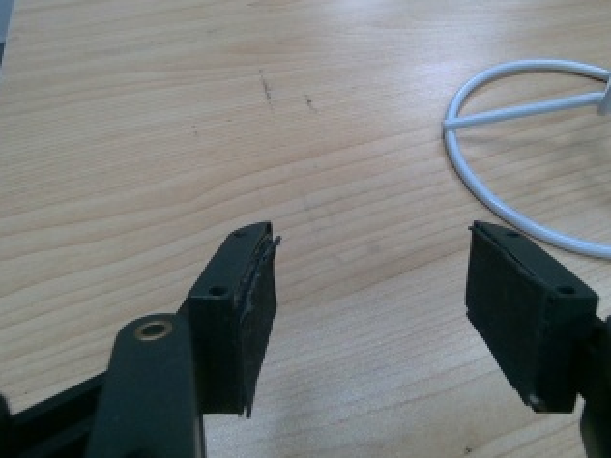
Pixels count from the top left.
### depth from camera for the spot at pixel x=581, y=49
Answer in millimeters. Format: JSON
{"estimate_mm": 252}

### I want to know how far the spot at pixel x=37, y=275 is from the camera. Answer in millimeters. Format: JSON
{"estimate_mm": 179}

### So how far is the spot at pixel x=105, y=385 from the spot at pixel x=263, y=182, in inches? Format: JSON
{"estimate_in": 5.9}

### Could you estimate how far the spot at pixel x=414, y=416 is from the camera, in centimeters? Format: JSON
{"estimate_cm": 13.7}

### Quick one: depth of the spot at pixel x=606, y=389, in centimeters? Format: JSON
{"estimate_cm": 6.3}

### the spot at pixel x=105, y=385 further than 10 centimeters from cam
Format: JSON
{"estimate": false}

